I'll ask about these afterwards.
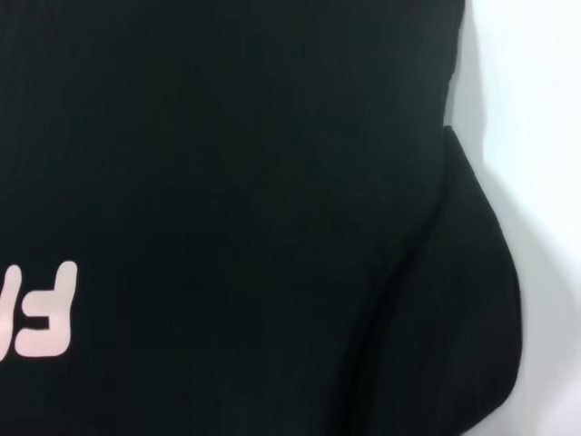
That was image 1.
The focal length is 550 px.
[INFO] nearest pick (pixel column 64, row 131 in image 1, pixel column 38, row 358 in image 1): Pixel column 38, row 358 in image 1.
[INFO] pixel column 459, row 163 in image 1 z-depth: 8.9 in.
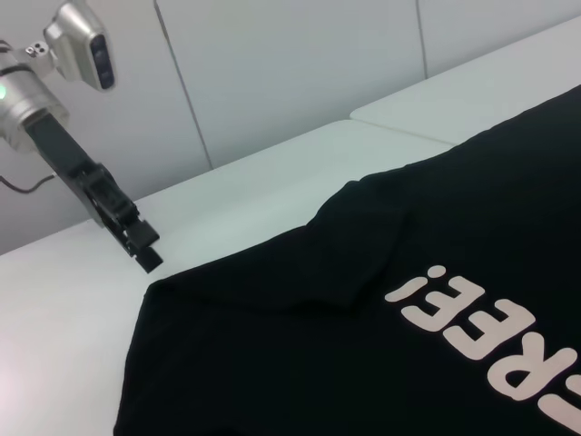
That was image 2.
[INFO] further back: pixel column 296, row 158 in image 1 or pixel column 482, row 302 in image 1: Pixel column 296, row 158 in image 1.
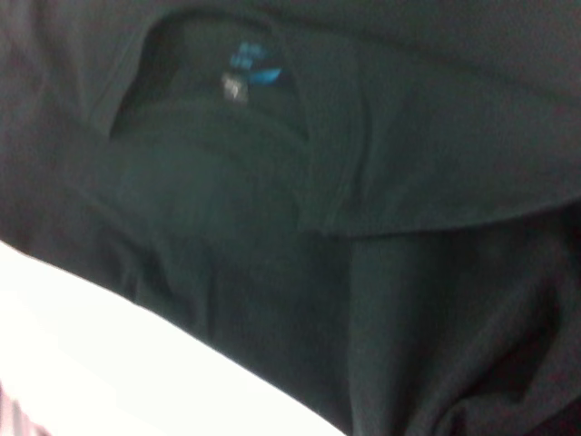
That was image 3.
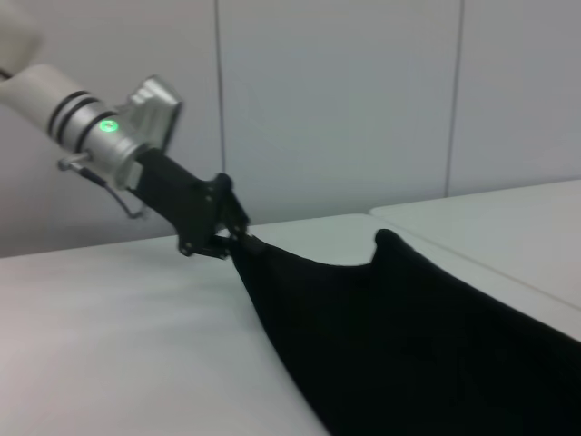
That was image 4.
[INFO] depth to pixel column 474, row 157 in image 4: 37.9 in.
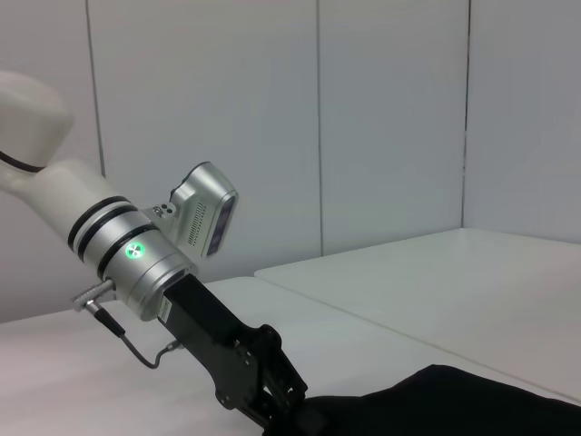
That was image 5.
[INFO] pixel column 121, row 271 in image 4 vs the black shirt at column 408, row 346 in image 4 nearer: The black shirt at column 408, row 346 in image 4.
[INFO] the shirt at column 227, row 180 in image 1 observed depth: 10.4 in.
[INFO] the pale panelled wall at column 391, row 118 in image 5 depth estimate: 43.4 in.
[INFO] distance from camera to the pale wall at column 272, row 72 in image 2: 32.4 in.
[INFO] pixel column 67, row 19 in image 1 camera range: 14.0 in.
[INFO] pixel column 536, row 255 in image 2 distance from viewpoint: 16.0 in.
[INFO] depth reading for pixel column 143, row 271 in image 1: 10.4 in.
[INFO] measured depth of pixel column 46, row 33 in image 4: 27.6 in.
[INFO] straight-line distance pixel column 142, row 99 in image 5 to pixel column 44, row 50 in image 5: 5.8 in.
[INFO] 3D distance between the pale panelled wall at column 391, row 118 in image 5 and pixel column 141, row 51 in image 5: 19.8 in.
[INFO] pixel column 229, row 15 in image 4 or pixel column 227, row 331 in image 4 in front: Pixel column 227, row 331 in image 4.
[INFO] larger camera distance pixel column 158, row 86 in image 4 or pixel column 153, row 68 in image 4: Pixel column 153, row 68 in image 4.
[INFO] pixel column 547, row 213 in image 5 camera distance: 43.0 in.
